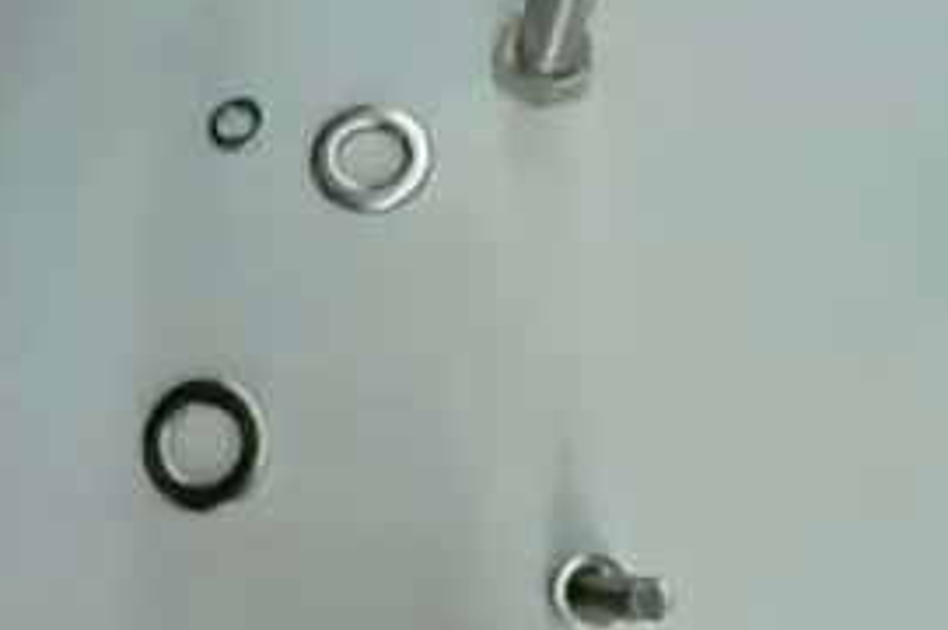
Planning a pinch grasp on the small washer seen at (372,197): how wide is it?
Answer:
3.5 cm.
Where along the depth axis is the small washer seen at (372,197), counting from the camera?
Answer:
21.2 cm.
